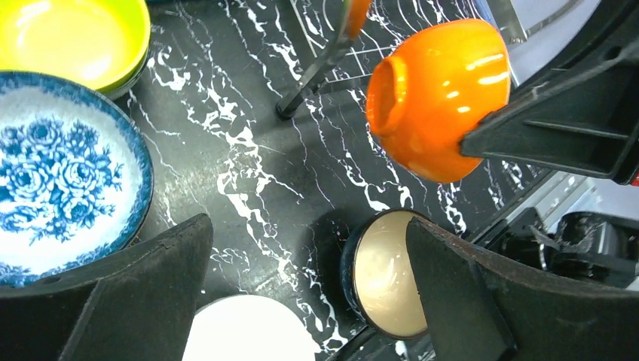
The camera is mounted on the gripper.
Prompt: Which is more close to camera, point column 218, row 156 or point column 142, row 45?
Response: Point column 142, row 45.

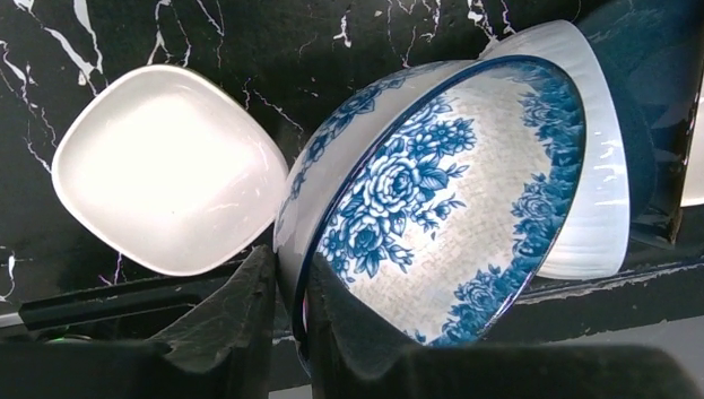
Prompt: Which is more close to camera, point column 209, row 172 or point column 93, row 225?
Response: Point column 93, row 225.

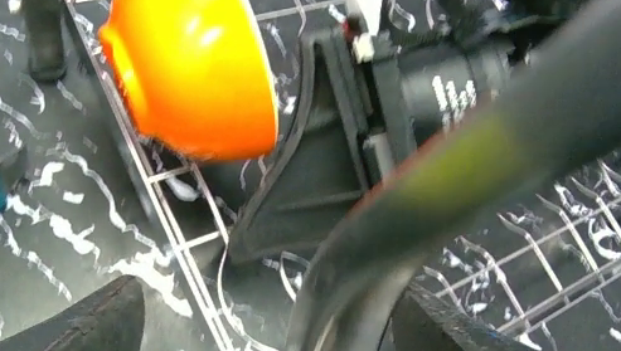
Prompt: Which is more close to camera, point column 248, row 334 or point column 148, row 4?
Response: Point column 148, row 4.

